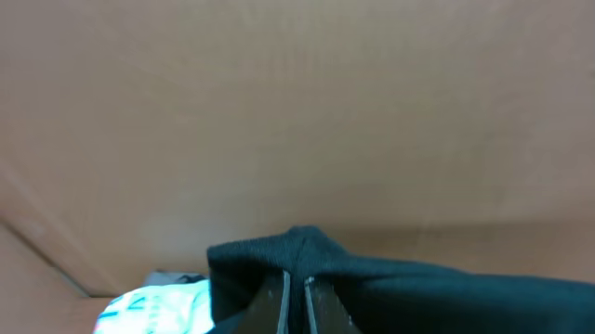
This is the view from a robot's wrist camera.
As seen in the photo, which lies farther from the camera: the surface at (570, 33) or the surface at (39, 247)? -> The surface at (39, 247), it's more distant.
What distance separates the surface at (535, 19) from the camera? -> That's 34 cm.
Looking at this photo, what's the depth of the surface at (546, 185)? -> Somewhere near 50 cm.
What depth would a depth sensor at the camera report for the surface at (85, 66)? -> Depth: 37 cm.
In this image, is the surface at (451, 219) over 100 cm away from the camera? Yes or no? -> no
